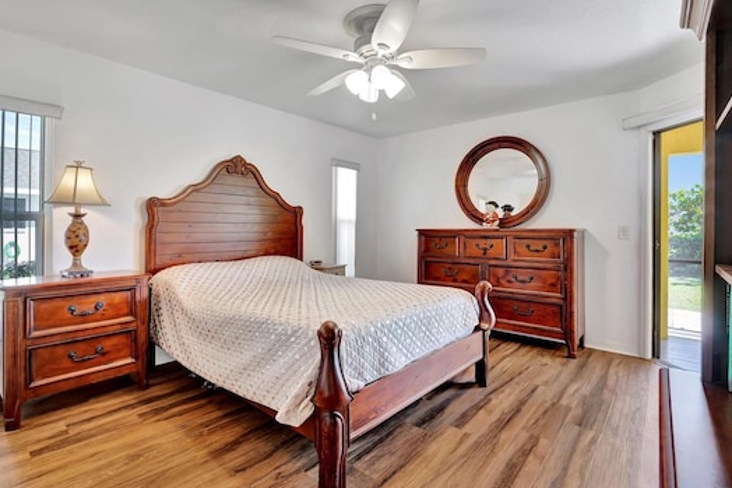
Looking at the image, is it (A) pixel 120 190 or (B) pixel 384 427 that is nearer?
(B) pixel 384 427

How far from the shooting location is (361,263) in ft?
16.7

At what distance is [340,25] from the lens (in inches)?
86.8

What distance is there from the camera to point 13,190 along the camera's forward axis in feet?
7.80

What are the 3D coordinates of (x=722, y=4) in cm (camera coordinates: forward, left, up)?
(104, -96, 65)

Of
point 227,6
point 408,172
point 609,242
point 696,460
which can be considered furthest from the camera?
point 408,172

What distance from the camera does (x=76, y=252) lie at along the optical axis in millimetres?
2428

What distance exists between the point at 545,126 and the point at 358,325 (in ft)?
10.5

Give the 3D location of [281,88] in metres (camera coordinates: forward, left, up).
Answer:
(3.30, 0.76, 1.39)

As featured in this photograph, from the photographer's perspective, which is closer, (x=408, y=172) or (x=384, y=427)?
(x=384, y=427)

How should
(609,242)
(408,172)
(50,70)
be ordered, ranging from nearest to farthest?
(50,70) → (609,242) → (408,172)

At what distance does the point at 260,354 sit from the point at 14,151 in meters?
2.17

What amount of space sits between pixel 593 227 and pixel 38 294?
4342 mm

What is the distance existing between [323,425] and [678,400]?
1.19m

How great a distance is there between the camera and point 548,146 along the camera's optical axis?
3.91 meters

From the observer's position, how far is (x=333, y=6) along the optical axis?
79.3 inches

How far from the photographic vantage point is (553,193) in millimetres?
3899

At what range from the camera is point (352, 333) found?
1.79 metres

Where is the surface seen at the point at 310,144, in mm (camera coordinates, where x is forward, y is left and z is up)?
(4304, 643, 1151)

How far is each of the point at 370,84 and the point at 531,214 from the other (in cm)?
251

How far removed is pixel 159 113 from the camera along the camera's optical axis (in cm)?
304

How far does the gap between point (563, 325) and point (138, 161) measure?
12.5 ft
